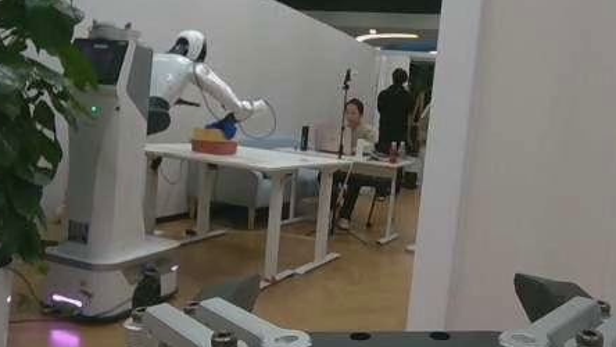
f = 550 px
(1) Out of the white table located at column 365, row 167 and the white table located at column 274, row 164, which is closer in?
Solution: the white table located at column 274, row 164
